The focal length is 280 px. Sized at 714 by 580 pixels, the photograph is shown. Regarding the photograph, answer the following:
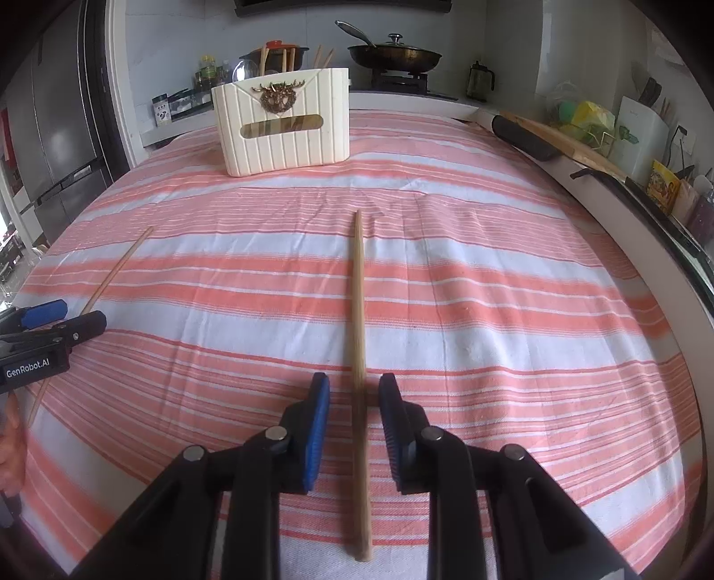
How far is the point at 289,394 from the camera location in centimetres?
12.3

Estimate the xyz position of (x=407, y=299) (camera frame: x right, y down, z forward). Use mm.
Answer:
(33, -5, 163)

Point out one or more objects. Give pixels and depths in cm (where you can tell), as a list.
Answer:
- holder (284, 130): 26.2 cm
- lidded pan (396, 54)
- cutting board (562, 138)

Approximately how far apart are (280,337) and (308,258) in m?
0.066

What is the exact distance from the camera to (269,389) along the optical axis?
12.5 cm

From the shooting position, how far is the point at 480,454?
6.8cm

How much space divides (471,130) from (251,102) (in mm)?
519

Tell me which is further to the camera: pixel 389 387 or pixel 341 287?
pixel 341 287

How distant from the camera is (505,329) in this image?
146 mm

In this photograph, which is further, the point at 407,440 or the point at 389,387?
the point at 389,387

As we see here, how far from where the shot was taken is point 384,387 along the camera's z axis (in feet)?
0.348

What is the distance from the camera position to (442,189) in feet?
0.851

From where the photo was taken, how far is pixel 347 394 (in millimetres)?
124

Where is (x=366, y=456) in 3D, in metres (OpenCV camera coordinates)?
(0.006, 0.063, 0.104)

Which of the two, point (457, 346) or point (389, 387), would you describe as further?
point (457, 346)

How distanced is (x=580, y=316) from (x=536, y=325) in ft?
0.170

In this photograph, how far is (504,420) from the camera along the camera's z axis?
110 mm

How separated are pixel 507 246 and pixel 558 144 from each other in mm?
302
